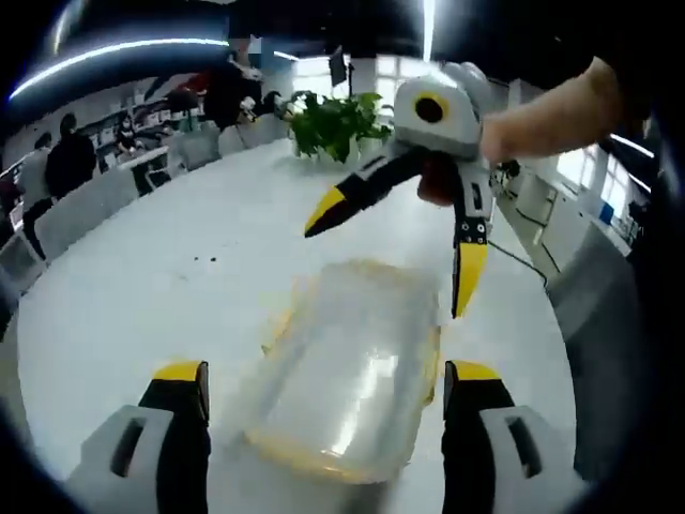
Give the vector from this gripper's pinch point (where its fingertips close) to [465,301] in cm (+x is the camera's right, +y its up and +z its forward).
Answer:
(8.5, 2.3, 0.3)

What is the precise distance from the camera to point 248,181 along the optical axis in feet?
2.183

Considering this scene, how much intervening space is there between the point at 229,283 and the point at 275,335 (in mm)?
114

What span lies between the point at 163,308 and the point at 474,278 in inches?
13.70

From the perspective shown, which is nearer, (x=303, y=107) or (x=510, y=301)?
(x=510, y=301)

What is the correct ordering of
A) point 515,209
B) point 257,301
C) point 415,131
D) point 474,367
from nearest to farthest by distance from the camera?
1. point 474,367
2. point 415,131
3. point 257,301
4. point 515,209

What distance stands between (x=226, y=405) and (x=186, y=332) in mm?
107

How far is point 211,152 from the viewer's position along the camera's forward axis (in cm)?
224.0

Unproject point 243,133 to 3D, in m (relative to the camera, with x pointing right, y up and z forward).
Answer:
(-0.599, 0.803, 1.202)

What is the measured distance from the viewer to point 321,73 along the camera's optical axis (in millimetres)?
3977

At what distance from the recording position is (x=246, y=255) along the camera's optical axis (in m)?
0.342

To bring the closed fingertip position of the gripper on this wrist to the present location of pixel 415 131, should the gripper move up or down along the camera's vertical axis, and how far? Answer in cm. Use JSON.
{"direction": "up", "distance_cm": 16.1}

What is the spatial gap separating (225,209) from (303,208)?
0.194m

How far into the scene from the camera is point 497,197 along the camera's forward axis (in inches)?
132.54

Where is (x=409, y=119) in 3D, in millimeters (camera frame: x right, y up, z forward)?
(61, 117, 157)

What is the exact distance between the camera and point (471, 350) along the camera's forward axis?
0.699 ft

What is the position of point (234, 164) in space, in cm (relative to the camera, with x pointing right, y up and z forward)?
(-47.1, 43.5, 90.5)

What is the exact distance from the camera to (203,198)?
55.3 cm

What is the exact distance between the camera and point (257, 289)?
0.928ft

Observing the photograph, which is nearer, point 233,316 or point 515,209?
point 233,316

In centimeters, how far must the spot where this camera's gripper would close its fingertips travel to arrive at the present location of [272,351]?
11.1

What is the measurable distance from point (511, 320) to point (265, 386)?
322 mm

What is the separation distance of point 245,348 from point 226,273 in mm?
136

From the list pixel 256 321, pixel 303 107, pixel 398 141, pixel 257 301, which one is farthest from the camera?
pixel 303 107

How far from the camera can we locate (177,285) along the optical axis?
275mm

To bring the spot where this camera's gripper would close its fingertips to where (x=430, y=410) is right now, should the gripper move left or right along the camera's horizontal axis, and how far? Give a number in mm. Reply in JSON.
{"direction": "right", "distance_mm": 89}

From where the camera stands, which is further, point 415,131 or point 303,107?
point 303,107
